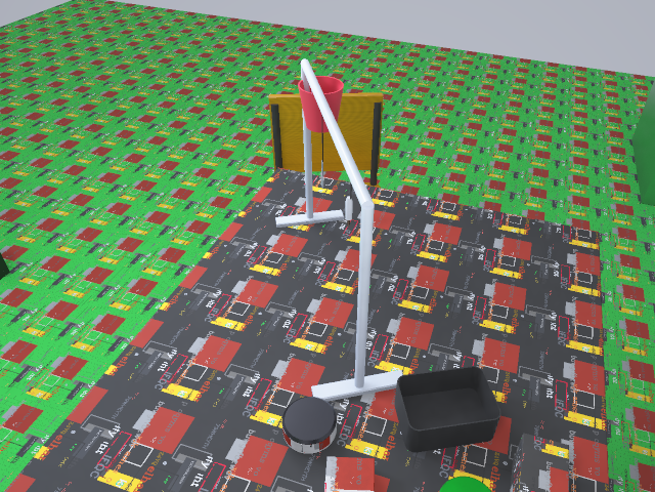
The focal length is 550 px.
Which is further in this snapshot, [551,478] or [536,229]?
[536,229]

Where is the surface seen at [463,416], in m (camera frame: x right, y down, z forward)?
(0.223, 0.280, 0.887)

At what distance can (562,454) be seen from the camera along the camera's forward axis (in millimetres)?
753

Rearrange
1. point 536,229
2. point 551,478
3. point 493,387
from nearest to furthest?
point 551,478 → point 493,387 → point 536,229

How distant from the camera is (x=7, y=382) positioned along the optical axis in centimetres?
207.7

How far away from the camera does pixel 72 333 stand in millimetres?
2258

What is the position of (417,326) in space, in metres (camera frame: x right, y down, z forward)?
(0.173, 0.155, 1.046)

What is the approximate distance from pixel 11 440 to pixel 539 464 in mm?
1803

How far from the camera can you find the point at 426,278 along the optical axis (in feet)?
3.778

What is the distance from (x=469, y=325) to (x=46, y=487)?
2.435ft

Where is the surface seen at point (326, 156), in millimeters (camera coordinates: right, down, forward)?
(-1, -353, 2162)

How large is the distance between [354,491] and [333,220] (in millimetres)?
674

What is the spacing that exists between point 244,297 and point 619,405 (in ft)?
5.148

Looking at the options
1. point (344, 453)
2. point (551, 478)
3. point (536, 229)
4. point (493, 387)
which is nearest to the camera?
point (551, 478)

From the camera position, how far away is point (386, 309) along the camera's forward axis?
1083mm

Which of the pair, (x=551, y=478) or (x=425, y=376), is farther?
(x=425, y=376)

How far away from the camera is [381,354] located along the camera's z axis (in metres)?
0.995

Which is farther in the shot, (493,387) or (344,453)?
(493,387)

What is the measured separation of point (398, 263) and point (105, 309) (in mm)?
1612

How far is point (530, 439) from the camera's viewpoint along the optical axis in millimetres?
773

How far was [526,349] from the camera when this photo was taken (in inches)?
39.32

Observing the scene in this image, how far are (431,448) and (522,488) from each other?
0.524ft

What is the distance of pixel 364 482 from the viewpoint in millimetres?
778
